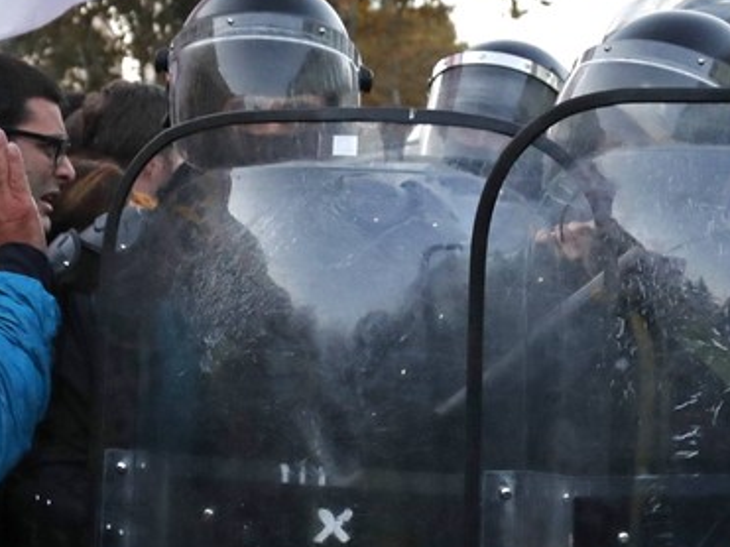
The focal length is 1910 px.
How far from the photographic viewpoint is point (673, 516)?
7.27 ft

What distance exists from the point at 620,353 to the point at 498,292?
6.4 inches

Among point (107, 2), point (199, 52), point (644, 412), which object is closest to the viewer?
point (644, 412)

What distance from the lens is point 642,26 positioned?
2.86 m

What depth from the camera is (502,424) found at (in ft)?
7.42

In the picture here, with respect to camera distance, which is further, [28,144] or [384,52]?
[384,52]

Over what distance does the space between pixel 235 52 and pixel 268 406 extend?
42.1 inches

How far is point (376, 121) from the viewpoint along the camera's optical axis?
237cm

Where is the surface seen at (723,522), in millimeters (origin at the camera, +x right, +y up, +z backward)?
(416, -289, -2219)

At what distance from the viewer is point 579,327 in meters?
2.24

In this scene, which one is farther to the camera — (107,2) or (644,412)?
(107,2)

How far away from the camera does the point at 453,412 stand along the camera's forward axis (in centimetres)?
229

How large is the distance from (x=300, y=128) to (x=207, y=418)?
15.0 inches

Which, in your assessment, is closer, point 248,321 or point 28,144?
point 248,321

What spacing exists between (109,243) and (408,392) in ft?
1.51

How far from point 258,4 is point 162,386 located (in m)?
1.06

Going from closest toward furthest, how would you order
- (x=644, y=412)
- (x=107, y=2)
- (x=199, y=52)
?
(x=644, y=412) < (x=199, y=52) < (x=107, y=2)

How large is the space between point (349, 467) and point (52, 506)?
630mm

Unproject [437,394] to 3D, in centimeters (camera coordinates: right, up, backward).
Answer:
(9, -15, -231)

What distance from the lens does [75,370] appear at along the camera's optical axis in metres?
2.85

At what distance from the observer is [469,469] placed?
87.8 inches

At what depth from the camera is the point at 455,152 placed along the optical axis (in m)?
2.38

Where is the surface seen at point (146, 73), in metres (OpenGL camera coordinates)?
(-2.83, 2.59, -24.88)
